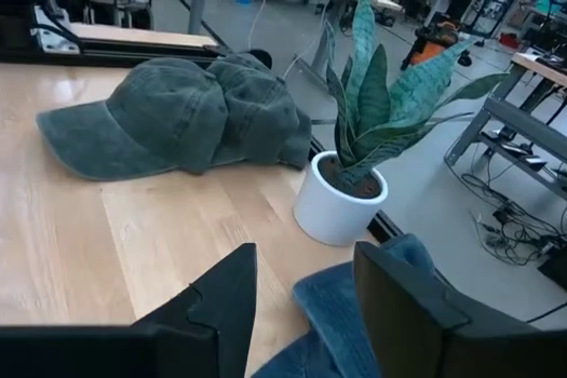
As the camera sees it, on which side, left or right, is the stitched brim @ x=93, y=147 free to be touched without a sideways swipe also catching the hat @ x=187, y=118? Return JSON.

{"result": "left"}

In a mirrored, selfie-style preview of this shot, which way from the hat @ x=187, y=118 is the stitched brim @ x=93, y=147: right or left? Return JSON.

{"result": "right"}

